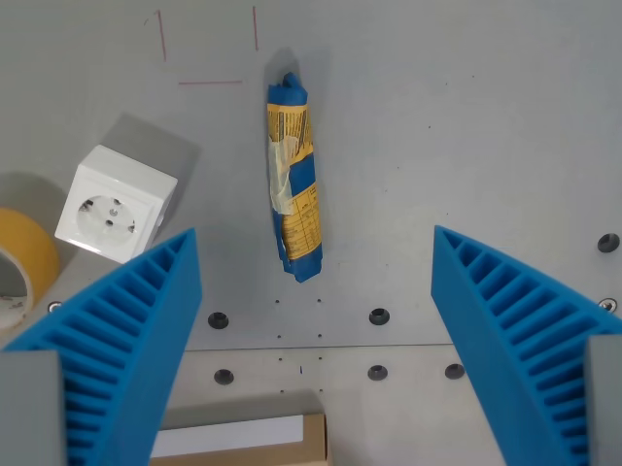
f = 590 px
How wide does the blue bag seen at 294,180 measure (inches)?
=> 1.4 in
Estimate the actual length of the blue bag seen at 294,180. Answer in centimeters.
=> 15.5 cm
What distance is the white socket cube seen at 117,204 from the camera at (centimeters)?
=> 43.0 cm
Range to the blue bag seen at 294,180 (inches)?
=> 16.9 in
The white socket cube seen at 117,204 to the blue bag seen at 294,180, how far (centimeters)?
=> 13.1 cm
